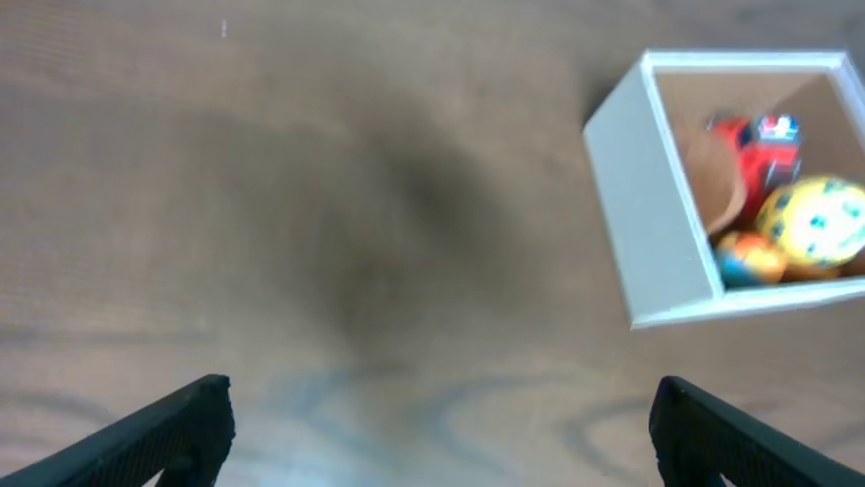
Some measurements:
[request] Depth estimate for the box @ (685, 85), please. Round it.
[reply] About 37 centimetres from the camera.
[request] Horizontal alignment with the ball @ (808, 221) requires moving which way, left or right?
[reply] The ball @ (808, 221)? right.
[request] gap between jaw tips and the red toy truck? Round it.
[reply] 39 centimetres from the fingertips.
[request] How much farther forward along the gripper's pointing direction is the ball @ (808, 221) than the fingertips? Round it.
[reply] Looks like 21 centimetres.
[request] Can you see if the box is left of the fingertips? (Y/N)
[reply] N
